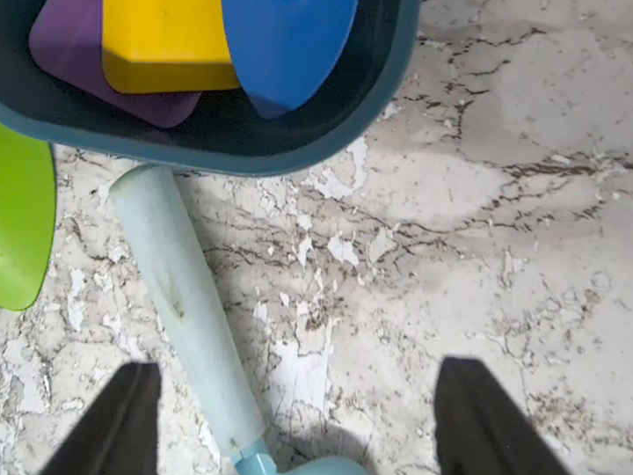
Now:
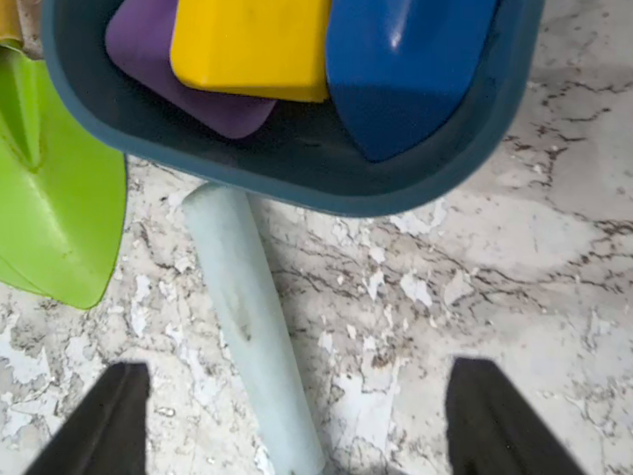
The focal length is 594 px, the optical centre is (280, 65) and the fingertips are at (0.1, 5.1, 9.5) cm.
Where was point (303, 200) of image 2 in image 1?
[219, 168]
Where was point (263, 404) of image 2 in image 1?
[200, 378]
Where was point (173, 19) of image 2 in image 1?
[99, 27]
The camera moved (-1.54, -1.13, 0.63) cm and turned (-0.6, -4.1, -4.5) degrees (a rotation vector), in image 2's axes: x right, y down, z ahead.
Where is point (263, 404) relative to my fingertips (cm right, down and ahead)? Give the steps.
In image 1: (200, 378)
Lens distortion: small
Without the rotation = (200, 378) rotated by (0.6, 4.1, 4.5) degrees = (220, 362)
Shift in x = 220 - 263 = -43 px
Pixels from centre = 220 - 280 = -60 px
Depth = (focal length × move right - pixels from centre × move ahead) / shift = (594 × (-1.54) - (-60) × 0.63) / (-43) = (-914.76 - (-37.8)) / (-43) = -876.96 / (-43) = 20.4 cm
Right of the camera ≈ -0.6 cm
Down from the camera ≈ 10.9 cm
Offset = (right, down, depth) - fingertips = (-0.6, 10.9, 20.4) - (0.1, 5.1, 9.5) = (-0.7, 5.8, 10.9) cm
Would the fingertips close on that exact spot? no
